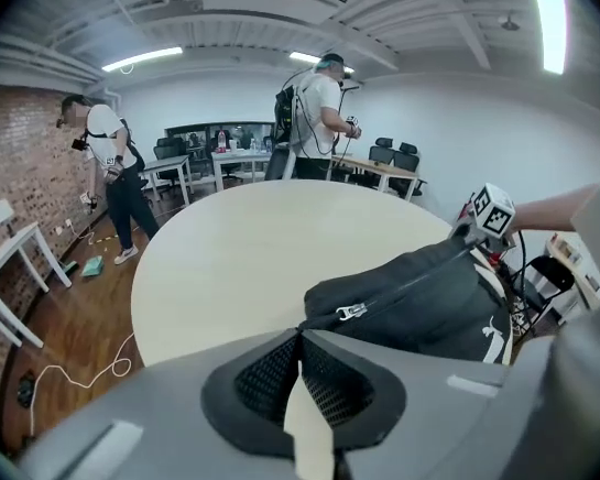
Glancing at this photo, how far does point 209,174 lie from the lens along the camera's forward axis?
148.29 inches

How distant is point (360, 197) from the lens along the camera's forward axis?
71.5 centimetres

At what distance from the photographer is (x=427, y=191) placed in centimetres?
260.0

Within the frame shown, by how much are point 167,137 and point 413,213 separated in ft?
14.990

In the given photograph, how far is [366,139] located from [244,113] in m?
2.910

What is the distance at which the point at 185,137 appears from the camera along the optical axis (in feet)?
9.873

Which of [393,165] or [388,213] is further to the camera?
[393,165]

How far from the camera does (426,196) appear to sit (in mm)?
2646

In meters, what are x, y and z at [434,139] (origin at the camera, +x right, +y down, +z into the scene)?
(2.343, -1.811, 2.208)

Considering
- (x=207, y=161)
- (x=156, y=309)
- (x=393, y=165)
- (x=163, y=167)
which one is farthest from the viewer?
(x=207, y=161)

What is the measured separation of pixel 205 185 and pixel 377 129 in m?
4.077

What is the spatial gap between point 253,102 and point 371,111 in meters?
2.699

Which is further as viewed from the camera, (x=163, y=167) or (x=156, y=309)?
(x=163, y=167)

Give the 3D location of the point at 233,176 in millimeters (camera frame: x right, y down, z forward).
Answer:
(-1566, -1523, 3698)

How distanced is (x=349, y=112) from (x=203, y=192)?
13.446 ft

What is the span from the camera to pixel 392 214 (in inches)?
23.68

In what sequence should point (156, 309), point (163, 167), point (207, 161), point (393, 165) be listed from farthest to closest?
point (207, 161)
point (393, 165)
point (163, 167)
point (156, 309)

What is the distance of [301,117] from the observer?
961 millimetres

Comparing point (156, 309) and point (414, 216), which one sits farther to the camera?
point (414, 216)

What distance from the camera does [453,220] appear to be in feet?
7.406

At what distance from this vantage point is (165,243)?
0.322 m

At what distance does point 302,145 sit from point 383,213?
785 millimetres

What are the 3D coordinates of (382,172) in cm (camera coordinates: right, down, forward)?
(95.0, -79.4, 174.4)
